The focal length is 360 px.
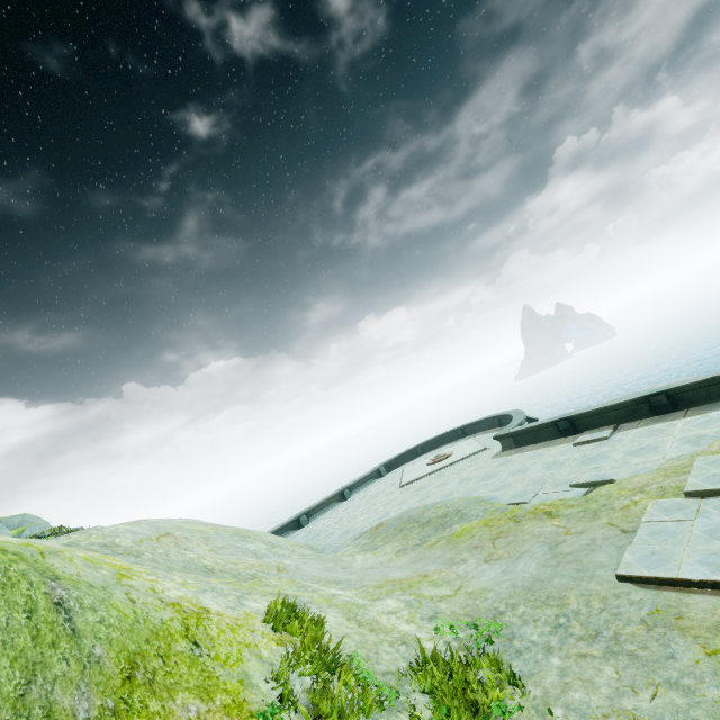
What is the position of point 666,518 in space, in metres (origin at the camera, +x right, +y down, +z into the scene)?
(5.38, 2.77, 6.31)

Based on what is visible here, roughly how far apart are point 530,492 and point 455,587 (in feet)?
18.5

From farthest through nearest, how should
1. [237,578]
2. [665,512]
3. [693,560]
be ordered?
[237,578]
[665,512]
[693,560]

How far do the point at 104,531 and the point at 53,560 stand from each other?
32.8 ft

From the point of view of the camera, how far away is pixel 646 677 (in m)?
3.94

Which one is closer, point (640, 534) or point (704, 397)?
point (640, 534)

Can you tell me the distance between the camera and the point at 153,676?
12.5 feet

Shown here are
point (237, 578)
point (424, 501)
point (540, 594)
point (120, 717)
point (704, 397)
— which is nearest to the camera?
point (120, 717)

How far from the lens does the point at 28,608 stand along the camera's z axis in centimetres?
372

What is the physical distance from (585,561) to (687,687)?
2820mm

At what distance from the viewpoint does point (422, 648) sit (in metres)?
5.08

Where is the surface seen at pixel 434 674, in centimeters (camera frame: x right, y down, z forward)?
(102, 430, 492)

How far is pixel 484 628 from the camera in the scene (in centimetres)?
560

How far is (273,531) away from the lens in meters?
22.3

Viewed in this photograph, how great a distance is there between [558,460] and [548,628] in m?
9.82

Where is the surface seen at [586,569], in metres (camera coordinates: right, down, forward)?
(3.87, 3.58, 6.14)

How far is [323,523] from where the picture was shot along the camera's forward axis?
2178cm

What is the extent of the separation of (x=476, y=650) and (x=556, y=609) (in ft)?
4.57

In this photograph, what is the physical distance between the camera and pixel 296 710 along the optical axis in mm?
3992

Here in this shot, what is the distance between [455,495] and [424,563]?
6889mm

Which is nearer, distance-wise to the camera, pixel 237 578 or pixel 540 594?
pixel 540 594

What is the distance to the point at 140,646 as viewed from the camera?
3980mm

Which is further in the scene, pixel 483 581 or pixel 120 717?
pixel 483 581
